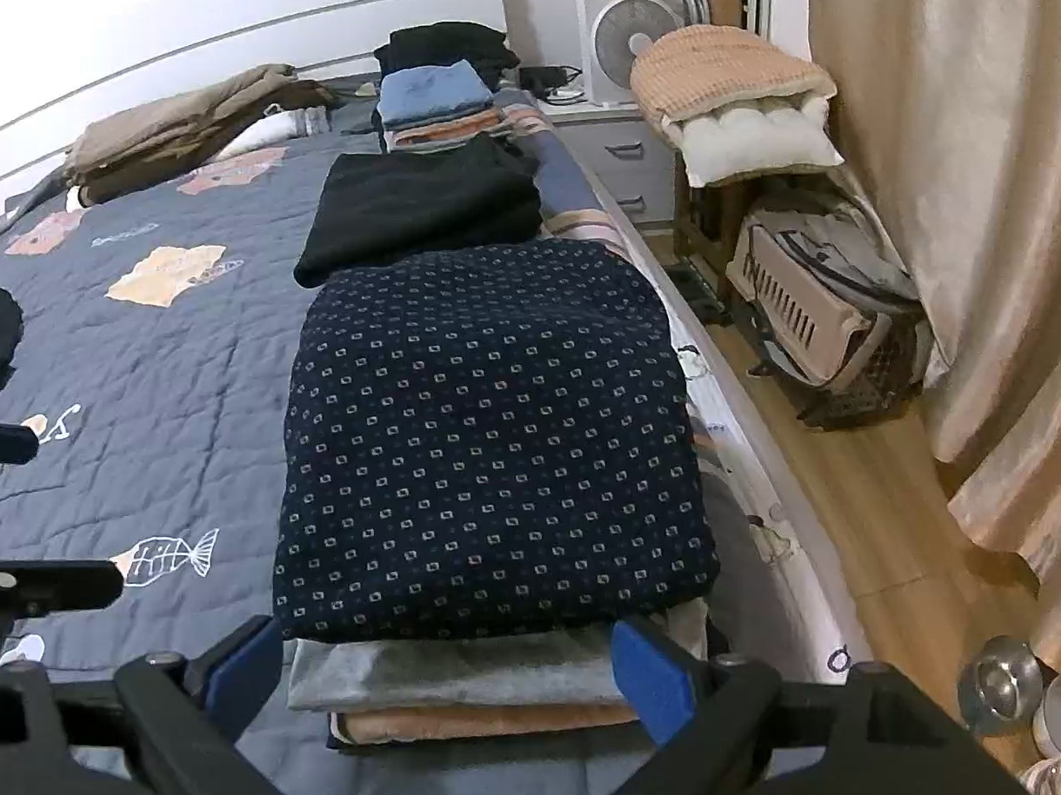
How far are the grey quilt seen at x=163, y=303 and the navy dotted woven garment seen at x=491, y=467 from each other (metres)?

Looks like 0.681 meters.

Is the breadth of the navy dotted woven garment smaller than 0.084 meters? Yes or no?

no

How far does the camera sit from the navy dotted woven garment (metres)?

0.300 meters.

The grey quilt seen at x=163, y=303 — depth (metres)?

I'd say 0.796 meters.

